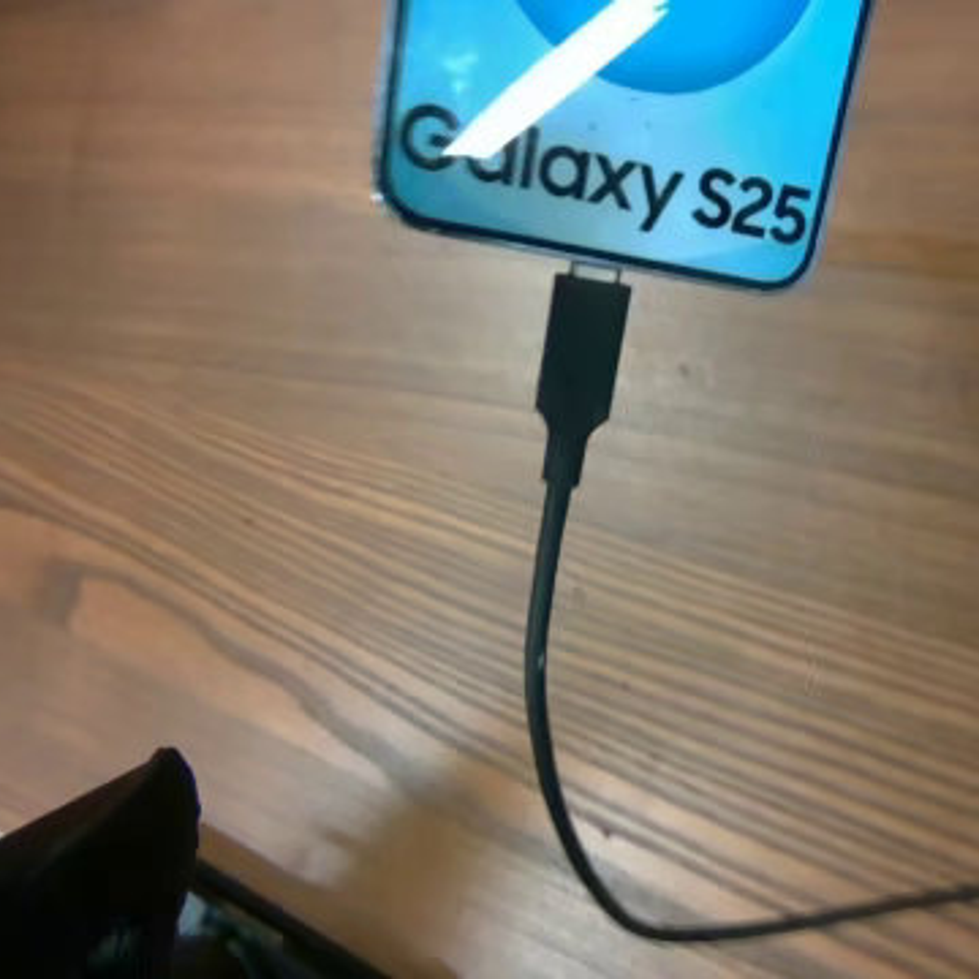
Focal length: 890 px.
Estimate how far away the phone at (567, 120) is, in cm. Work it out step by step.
True span ≈ 6.8 cm
Edges: (384, 103), (839, 147)
Span in pixels = √((839 − 384)² + (147 − 103)²) = 457 px
Distance = focal length × true span / span in pixels = 890 × 6.8 / 457 = 13.2 cm
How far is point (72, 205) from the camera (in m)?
0.547
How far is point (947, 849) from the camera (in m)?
0.302
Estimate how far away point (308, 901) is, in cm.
43.2
